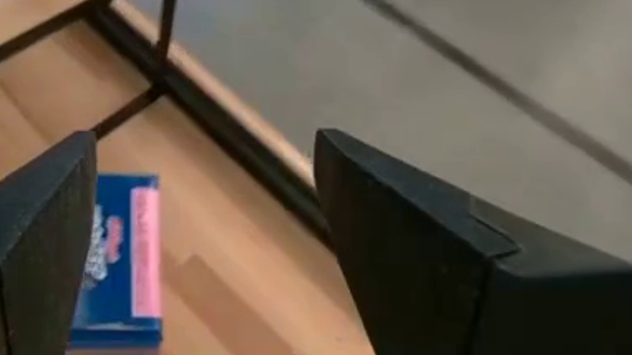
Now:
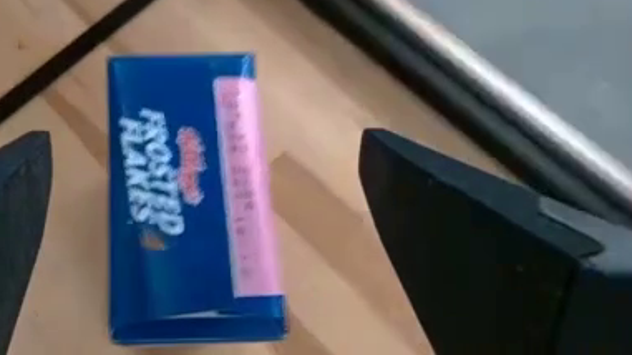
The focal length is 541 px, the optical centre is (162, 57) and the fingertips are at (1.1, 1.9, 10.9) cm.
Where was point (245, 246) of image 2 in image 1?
[141, 289]
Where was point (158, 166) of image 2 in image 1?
[95, 238]
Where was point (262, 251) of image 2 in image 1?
[151, 291]
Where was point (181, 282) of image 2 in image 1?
[101, 307]
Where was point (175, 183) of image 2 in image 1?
[103, 249]
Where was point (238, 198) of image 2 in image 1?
[140, 261]
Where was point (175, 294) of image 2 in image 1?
[96, 314]
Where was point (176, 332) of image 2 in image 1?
[97, 338]
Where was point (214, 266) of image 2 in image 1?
[122, 298]
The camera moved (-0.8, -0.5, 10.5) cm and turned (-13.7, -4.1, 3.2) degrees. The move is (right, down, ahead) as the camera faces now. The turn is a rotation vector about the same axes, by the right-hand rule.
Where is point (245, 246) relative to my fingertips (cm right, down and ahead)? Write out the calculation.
In image 1: (141, 289)
Lens distortion: small
With the camera's turn undone = (141, 289) rotated by (13.7, 4.1, -3.2) degrees = (189, 147)
Shift in y = 147 - 246 = -99 px
Pixels from centre = 147 - 57 = 90 px
Depth = (focal length · move down - pixels from centre · move ahead) / shift = (541 · (-0.5) - 90 · 10.5) / (-99) = (-270.5 - 945) / (-99) = -1215.5 / (-99) = 12.3 cm
Right of the camera = (x - centre x) · depth / focal length = (245 - 162) · 12.3 / 541 = 1.9 cm
Down from the camera = (y - centre y) · depth / focal length = (246 - 57) · 12.3 / 541 = 4.3 cm
From the fingertips = (right, down, depth) - fingertips = (1.9, 4.3, 12.3) - (1.1, 1.9, 10.9) = (0.8, 2.4, 1.4) cm
Is that point where the fingertips would close? no
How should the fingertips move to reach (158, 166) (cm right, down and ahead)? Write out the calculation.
In image 1: (95, 238)
Lens distortion: small
With the camera's turn undone = (95, 238) rotated by (13.7, 4.1, -3.2) degrees = (143, 104)
Shift in y = 104 - 166 = -62 px
Pixels from centre = 104 - 57 = 47 px
Depth = (focal length · move down - pixels from centre · move ahead) / shift = (541 · (-0.5) - 47 · 10.5) / (-62) = (-270.5 - 493.5) / (-62) = -764 / (-62) = 12.3 cm
Right of the camera = (x - centre x) · depth / focal length = (158 - 162) · 12.3 / 541 = -0.1 cm
Down from the camera = (y - centre y) · depth / focal length = (166 - 57) · 12.3 / 541 = 2.5 cm
From the fingertips = (right, down, depth) - fingertips = (-0.1, 2.5, 12.3) - (1.1, 1.9, 10.9) = (-1.2, 0.6, 1.4) cm
Is that point where the fingertips would close? maybe
